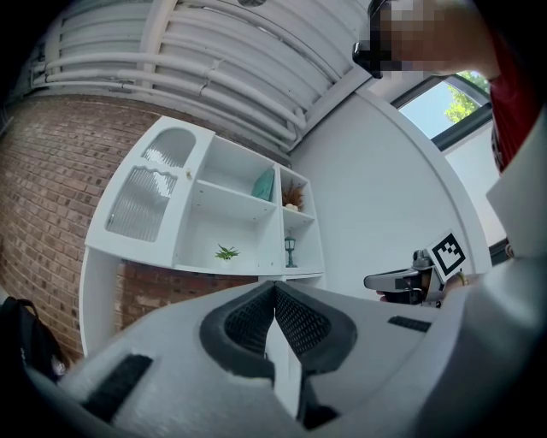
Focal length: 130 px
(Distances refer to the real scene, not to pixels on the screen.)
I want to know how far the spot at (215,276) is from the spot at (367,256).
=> 87.5cm.
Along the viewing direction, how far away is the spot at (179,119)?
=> 83.8cm.
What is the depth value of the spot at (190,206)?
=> 52.4cm.
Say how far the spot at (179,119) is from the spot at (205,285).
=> 136.5cm.
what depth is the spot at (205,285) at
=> 58.2cm.
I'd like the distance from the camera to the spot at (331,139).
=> 109.1cm.
